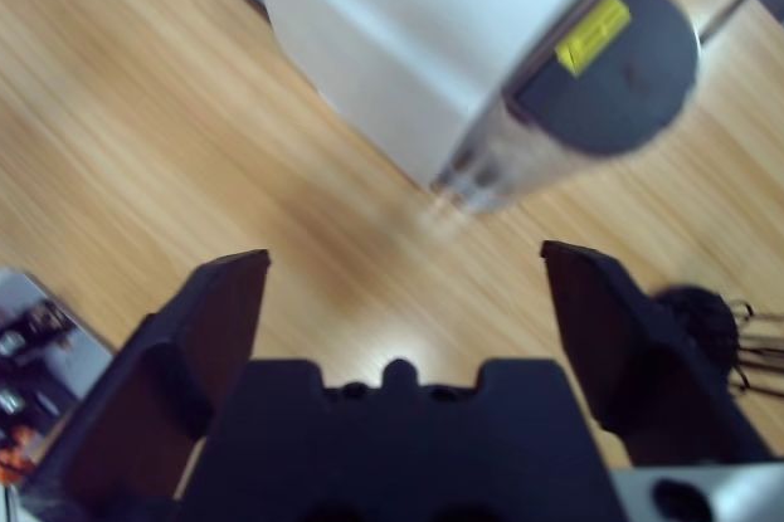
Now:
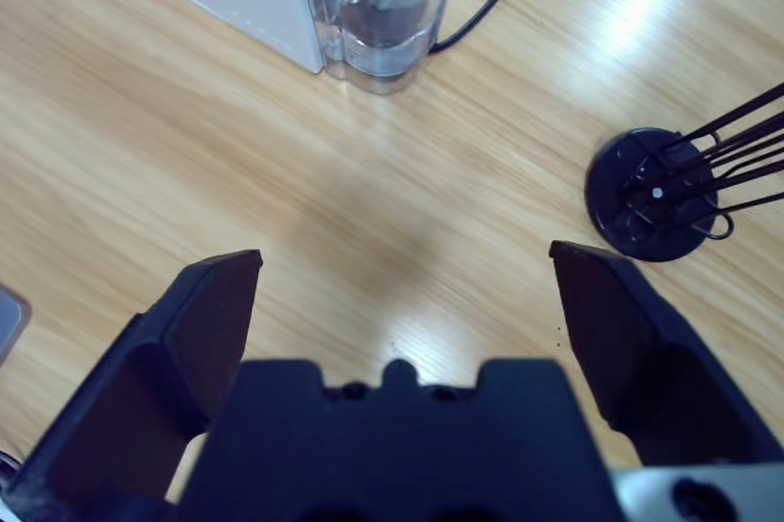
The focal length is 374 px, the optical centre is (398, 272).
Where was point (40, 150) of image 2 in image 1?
[151, 207]
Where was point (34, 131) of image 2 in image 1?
[147, 187]
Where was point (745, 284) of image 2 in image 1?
hidden
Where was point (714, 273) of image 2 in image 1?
hidden
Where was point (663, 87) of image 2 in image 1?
[712, 248]
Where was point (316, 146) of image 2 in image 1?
[408, 250]
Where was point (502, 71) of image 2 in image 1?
[580, 210]
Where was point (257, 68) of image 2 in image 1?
[367, 169]
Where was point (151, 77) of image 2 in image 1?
[269, 158]
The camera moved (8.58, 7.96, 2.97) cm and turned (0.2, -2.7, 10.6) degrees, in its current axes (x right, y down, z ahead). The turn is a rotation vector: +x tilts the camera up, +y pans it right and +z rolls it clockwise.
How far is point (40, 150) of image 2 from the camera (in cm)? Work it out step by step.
Same point in image 1: (151, 207)
Lens distortion: too large to triangulate
Depth by eye: about 28.4 cm
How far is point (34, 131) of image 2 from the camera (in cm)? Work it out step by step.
Same point in image 1: (147, 187)
Lens distortion: too large to triangulate
Depth by eye: about 28.5 cm
